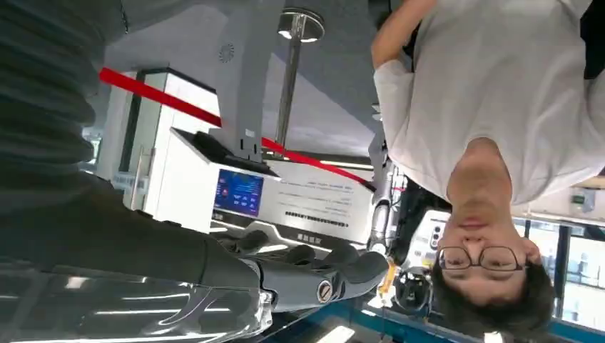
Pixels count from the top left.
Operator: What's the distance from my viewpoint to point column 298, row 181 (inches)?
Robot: Point column 298, row 181 sits about 325.1 in away.
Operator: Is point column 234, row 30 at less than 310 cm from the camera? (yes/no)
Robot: yes
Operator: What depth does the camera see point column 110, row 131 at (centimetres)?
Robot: It's 352.9 cm away.
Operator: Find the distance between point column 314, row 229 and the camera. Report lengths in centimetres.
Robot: Somewhere near 794.3 cm.
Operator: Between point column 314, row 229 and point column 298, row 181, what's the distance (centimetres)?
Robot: I get 130.7 cm.
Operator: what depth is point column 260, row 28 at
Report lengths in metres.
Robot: About 1.425 m.
